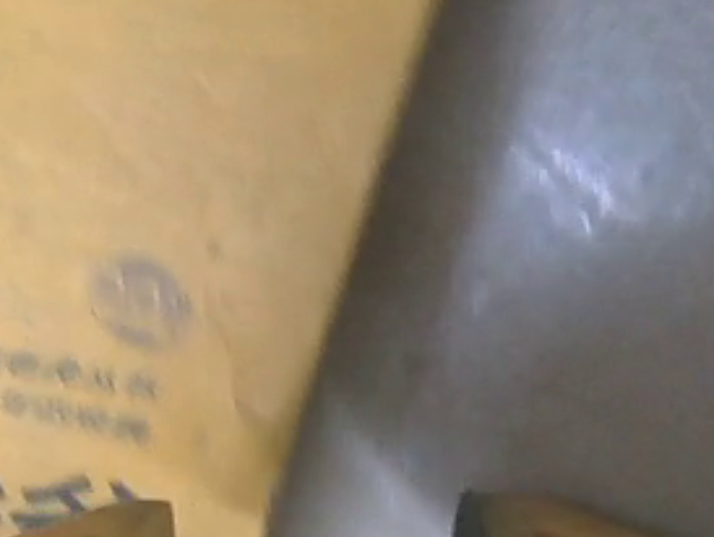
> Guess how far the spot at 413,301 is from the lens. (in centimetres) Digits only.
9.7
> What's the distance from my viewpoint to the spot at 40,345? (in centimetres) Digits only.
10.1
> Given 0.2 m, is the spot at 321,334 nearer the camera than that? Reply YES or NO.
YES
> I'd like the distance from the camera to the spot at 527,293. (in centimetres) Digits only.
8.7
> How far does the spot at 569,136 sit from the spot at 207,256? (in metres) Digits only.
0.037
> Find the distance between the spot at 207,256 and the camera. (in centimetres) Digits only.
9.8
